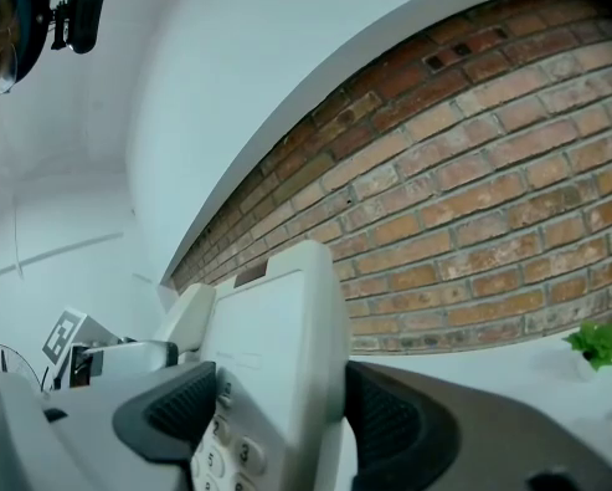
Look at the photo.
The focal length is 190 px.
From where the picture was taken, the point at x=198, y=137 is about 56 cm away.
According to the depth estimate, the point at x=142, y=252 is 158 cm from the camera.
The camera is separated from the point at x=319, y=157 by 49 cm.
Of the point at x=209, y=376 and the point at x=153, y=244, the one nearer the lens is the point at x=209, y=376.
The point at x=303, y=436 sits 5 cm from the camera.
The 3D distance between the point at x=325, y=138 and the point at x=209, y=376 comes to 53 cm.
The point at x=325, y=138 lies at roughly 47 cm from the camera.
